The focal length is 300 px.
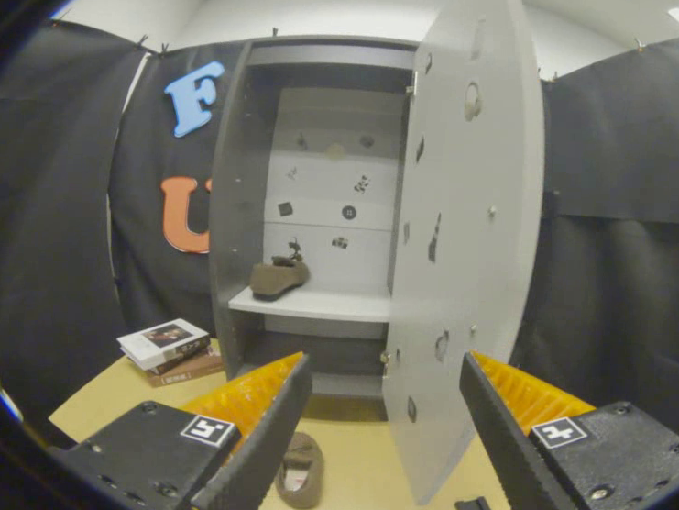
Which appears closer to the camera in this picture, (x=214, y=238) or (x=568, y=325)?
(x=214, y=238)

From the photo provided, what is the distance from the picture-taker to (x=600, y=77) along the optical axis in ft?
1.930

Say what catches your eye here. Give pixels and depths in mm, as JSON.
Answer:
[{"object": "tan table", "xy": [366, 469], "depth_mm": 448}, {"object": "shoe cabinet", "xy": [238, 212], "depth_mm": 626}, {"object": "white shelf", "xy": [330, 305], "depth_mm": 613}]

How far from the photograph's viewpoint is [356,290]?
29.21 inches

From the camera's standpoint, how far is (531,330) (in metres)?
0.973

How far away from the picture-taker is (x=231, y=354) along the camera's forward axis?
601mm

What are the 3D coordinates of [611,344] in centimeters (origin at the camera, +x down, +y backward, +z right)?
(37.0, -67.0, 91.8)

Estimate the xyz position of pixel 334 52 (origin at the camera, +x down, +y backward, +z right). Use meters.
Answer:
(-0.524, -0.536, -0.035)

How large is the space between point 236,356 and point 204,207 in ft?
1.903

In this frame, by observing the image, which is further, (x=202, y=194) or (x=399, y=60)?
(x=202, y=194)

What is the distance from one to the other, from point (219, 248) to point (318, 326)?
1.450 ft

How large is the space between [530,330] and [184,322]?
1.262 metres

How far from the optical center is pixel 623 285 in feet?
2.143

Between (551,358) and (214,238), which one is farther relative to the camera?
(551,358)

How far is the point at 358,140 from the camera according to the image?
76.6cm

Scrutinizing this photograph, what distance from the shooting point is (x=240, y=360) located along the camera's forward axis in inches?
25.57

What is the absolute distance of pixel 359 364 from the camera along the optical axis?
0.696 m

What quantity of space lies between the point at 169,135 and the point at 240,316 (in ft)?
2.658
